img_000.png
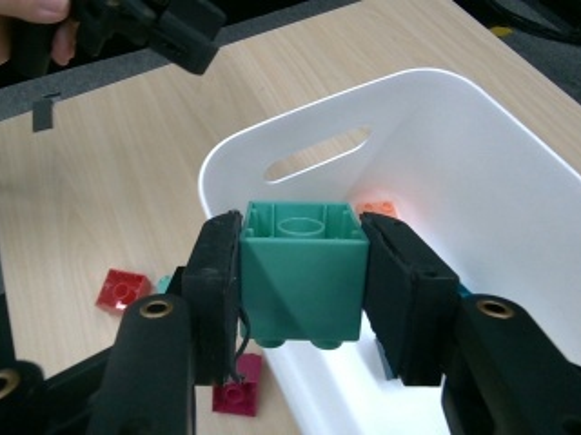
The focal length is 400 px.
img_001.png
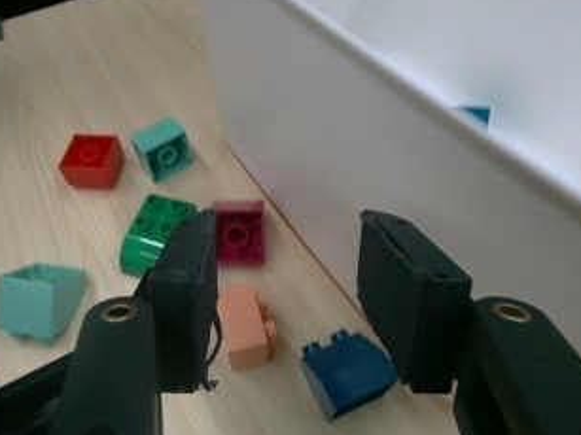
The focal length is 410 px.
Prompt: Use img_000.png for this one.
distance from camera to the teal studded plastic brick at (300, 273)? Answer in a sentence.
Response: The distance between the lens and the teal studded plastic brick at (300, 273) is 8.8 cm.

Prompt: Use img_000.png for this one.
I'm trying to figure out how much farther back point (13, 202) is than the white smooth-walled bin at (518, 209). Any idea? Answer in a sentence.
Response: Compared with the white smooth-walled bin at (518, 209), point (13, 202) is farther from the lens by 11.1 cm.

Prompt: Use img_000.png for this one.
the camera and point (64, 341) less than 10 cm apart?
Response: no

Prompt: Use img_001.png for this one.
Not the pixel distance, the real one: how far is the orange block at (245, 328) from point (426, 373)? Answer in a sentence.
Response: Point (426, 373) lies at a distance from the orange block at (245, 328) of about 12.1 cm.

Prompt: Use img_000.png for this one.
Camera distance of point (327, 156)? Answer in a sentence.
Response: Point (327, 156) has a depth from the camera of 40.0 cm.

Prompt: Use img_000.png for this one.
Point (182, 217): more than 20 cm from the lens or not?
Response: yes

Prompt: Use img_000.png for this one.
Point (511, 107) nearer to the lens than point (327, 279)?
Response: no

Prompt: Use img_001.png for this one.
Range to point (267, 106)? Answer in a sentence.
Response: Point (267, 106) lies at roughly 19.1 cm from the camera.

